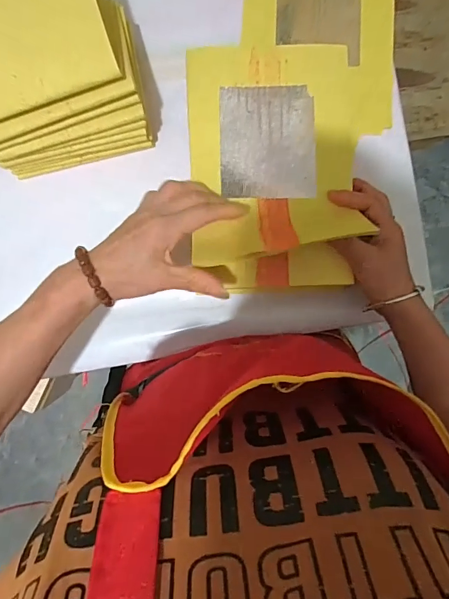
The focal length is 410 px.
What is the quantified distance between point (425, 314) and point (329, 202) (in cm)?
13.3

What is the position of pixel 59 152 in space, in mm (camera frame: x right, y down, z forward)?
(-166, -148, 412)

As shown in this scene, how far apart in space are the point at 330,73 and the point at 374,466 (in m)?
0.355

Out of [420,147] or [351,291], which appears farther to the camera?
[420,147]

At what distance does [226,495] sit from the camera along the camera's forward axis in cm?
18.1

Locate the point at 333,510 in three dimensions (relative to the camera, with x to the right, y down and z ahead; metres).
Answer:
(0.045, 0.086, 0.167)

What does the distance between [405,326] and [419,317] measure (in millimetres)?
14

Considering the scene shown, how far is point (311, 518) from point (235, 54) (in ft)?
1.278

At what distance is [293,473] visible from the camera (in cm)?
18.5

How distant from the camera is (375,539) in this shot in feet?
0.513

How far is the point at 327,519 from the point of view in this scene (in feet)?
0.539

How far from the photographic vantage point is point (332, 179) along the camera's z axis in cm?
39.3

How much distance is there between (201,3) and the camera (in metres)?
0.602

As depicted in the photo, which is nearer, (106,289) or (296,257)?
(106,289)

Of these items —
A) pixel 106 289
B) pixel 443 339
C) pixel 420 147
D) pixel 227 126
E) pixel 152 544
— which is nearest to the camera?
pixel 152 544

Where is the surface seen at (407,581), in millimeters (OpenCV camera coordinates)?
(64, 99, 143)

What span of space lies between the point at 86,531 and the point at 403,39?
5.204 ft

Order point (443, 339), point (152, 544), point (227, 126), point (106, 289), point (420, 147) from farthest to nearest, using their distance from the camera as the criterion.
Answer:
point (420, 147) > point (227, 126) > point (443, 339) > point (106, 289) > point (152, 544)

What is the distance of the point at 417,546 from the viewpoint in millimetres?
152

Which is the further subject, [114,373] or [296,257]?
[114,373]

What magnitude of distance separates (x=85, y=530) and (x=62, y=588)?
2.2 centimetres

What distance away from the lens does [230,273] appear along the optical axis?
0.384 metres

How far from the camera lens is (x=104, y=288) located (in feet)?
1.024
